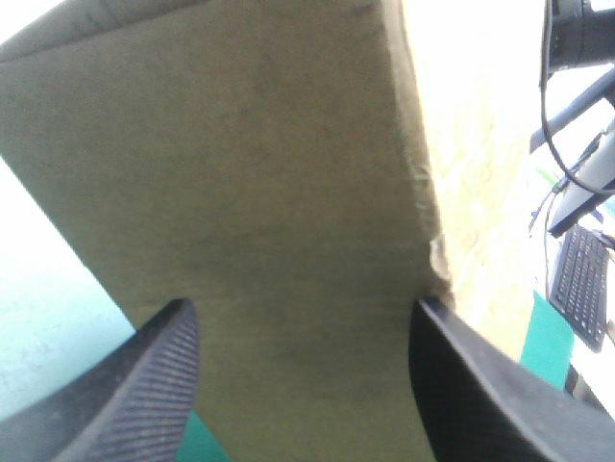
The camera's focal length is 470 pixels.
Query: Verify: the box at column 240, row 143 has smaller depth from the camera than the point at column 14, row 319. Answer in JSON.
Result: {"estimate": true}
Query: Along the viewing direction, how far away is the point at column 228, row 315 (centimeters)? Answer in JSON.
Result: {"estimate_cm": 14.6}
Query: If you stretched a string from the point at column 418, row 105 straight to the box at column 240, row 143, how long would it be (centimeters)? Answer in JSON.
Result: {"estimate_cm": 4.0}
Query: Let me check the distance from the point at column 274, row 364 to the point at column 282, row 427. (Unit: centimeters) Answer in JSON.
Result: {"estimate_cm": 4.0}
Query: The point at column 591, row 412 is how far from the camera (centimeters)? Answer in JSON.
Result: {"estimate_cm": 7.1}
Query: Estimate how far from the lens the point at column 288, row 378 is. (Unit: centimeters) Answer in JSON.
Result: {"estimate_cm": 15.8}
